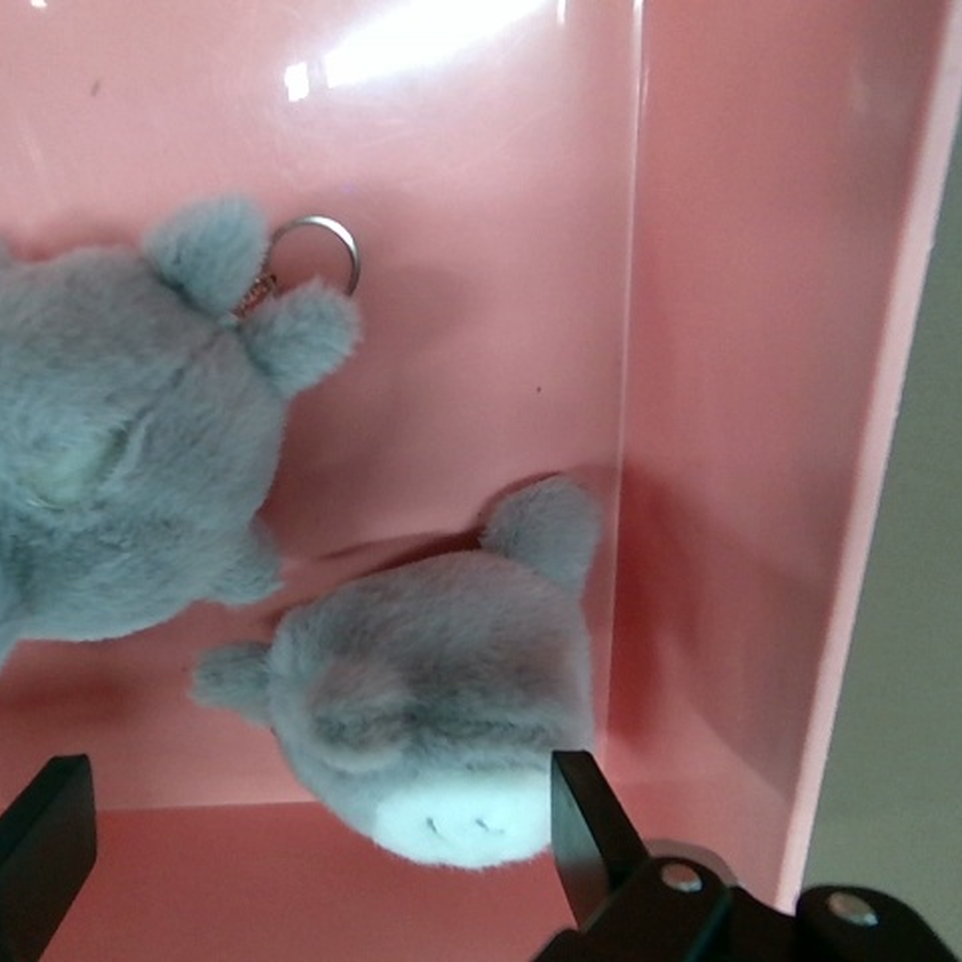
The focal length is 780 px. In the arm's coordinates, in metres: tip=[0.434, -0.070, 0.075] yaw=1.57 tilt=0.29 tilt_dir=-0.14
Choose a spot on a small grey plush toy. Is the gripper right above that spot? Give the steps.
Small grey plush toy: at (419, 692)
Going straight down, the gripper lands at: (324, 747)
Offset right in the picture: about 0.021 m
Offset up in the picture: about 0.008 m
Picture right, in the arm's axes = (cos(yaw), sin(yaw)) = (cos(1.57), sin(1.57)) = (0.001, 1.000)
Picture up, in the arm's axes = (-sin(yaw), cos(yaw)) = (-1.000, 0.001)
Move = offset right * picture right + offset up * picture up = 0.021 * (0.001, 1.000) + 0.008 * (-1.000, 0.001) = (-0.008, 0.021) m
New position = tip + move = (0.434, -0.070) + (-0.008, 0.021) = (0.426, -0.049) m
Distance to move = sqrt((-0.008)^2 + 0.021^2) = 0.022 m
Lined up (within 0.02 m)? 0.022 >= 0.02, so no
